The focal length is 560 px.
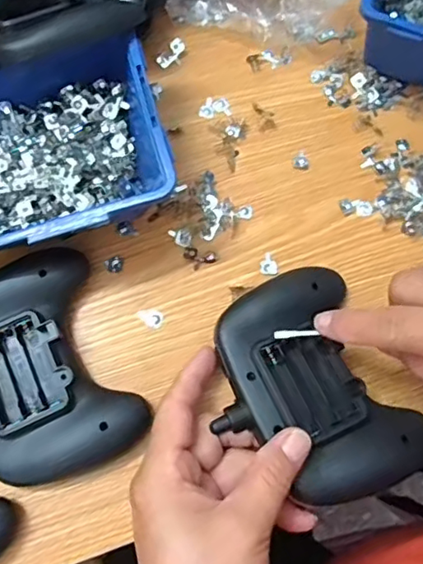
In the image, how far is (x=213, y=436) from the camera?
298 mm

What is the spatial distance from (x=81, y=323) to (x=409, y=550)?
11.77 inches

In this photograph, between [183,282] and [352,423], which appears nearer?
[352,423]

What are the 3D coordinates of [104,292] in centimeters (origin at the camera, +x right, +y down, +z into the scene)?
(-6.5, 0.6, 33.5)

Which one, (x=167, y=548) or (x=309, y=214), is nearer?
(x=167, y=548)

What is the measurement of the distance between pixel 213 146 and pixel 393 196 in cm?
12.0

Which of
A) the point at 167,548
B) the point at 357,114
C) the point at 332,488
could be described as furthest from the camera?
the point at 357,114

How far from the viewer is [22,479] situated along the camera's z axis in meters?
0.29

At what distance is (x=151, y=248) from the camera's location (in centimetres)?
34.4

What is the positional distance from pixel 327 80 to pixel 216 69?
0.08m

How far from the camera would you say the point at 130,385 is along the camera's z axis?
0.32 m

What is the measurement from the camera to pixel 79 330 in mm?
328

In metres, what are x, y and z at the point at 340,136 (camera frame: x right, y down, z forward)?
(0.086, -0.098, 0.372)

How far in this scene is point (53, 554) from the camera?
301 millimetres

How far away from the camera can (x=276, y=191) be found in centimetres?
35.8

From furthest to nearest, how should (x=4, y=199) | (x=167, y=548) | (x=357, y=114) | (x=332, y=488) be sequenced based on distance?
(x=357, y=114) > (x=4, y=199) > (x=332, y=488) > (x=167, y=548)

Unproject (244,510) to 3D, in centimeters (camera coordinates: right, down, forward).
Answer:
(1.4, 10.0, 25.4)

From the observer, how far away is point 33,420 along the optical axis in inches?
11.69

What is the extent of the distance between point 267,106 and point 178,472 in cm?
24.0

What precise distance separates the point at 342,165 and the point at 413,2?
13.2 cm

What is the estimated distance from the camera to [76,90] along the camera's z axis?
340mm

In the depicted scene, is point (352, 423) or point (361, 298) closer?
point (352, 423)

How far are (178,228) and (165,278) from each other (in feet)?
0.11
